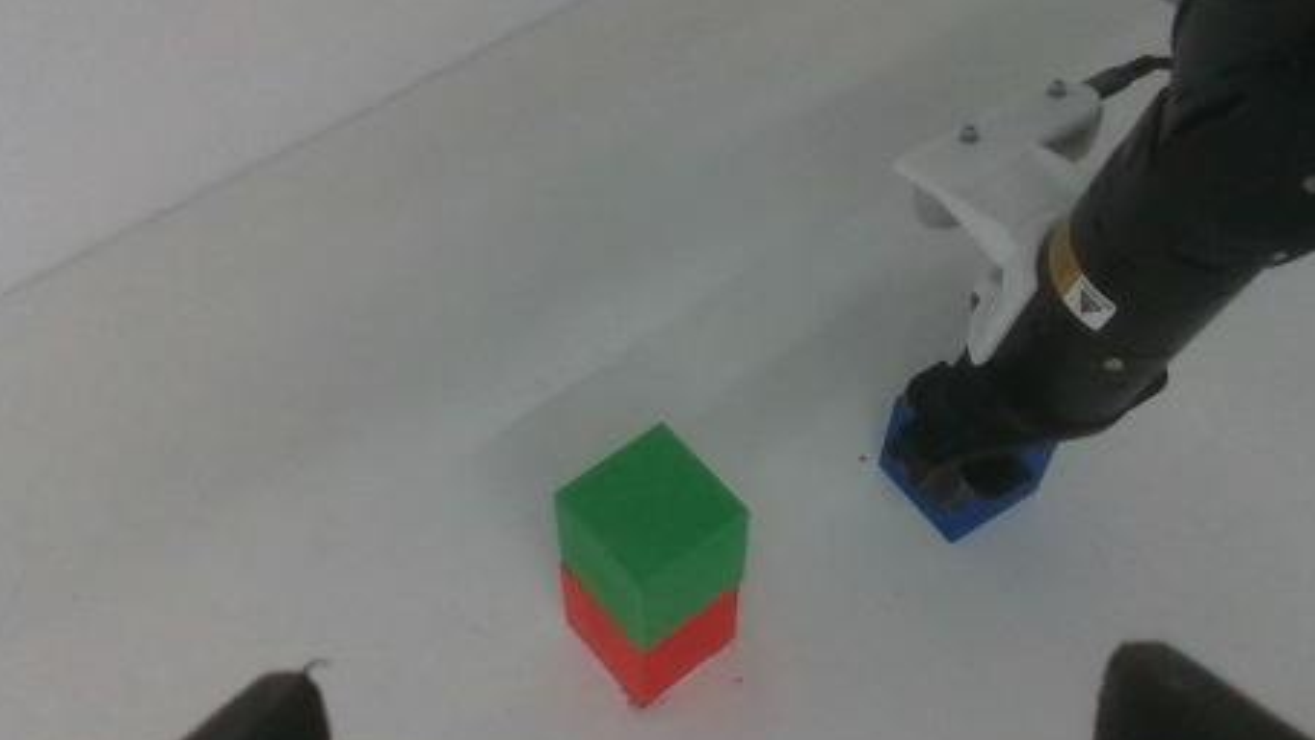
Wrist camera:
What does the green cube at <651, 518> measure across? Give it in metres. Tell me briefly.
From the image, the width of the green cube at <651, 518> is estimated at 0.064 m.

